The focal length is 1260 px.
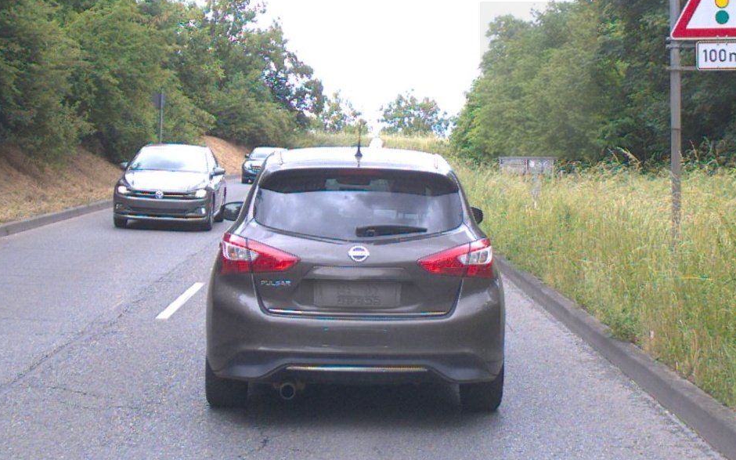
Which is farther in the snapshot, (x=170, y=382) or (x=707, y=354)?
(x=170, y=382)

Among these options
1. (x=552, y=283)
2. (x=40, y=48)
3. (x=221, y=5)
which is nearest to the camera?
(x=552, y=283)

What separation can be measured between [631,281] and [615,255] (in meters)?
0.94

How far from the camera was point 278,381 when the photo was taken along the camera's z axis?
6.88m

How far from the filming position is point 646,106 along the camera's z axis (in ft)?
117

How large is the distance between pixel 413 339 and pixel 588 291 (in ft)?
17.0

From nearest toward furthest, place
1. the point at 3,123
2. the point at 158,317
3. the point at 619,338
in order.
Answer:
1. the point at 619,338
2. the point at 158,317
3. the point at 3,123

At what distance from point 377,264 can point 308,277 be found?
39 cm

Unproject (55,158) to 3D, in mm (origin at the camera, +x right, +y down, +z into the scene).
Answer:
(-7478, -1640, 30433)

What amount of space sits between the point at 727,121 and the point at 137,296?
21.9 metres

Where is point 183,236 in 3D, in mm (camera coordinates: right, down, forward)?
(-3038, 95, 20954)

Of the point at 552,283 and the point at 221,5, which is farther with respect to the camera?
the point at 221,5

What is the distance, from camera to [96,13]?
35.6m

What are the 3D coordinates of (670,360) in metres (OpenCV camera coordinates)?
(2.02, 0.83, 8.47)

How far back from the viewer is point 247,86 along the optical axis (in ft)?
242

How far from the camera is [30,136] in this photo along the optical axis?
30234 mm

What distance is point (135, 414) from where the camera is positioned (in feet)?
24.1

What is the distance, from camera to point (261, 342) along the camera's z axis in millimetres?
6953

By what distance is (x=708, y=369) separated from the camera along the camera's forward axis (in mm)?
7728

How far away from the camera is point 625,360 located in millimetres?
9250

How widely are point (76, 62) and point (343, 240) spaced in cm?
2436

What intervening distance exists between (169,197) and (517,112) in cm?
630
